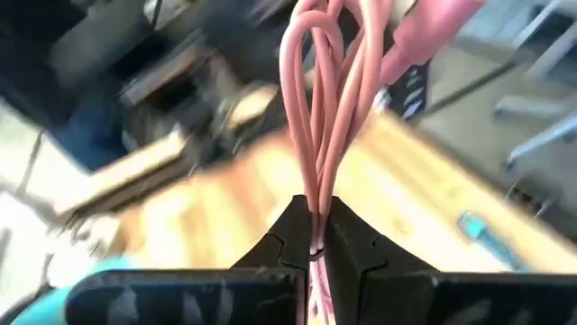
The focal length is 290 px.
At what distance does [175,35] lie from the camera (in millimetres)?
144

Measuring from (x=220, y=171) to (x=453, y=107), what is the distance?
1.736 meters

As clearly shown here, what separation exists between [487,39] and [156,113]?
112.08 inches

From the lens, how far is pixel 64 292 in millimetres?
391

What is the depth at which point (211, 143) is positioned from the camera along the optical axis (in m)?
0.653

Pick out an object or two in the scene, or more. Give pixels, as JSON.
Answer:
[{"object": "coiled pink cable", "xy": [329, 99]}]

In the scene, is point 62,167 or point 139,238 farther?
point 62,167

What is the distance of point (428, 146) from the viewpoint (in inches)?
21.55

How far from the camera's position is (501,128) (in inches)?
64.16

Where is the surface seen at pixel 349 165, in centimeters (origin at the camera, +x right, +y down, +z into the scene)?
(11.4, 0.1, 56.8)

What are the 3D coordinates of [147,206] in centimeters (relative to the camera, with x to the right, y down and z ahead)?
(-31.5, 9.1, 64.0)

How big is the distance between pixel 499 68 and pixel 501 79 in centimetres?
15.0

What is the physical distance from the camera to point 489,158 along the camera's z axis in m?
1.515

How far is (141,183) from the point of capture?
0.675m

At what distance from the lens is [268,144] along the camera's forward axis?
0.677 meters

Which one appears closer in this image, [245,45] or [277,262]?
[277,262]

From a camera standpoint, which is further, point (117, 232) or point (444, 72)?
point (444, 72)

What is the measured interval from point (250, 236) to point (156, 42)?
0.414 m
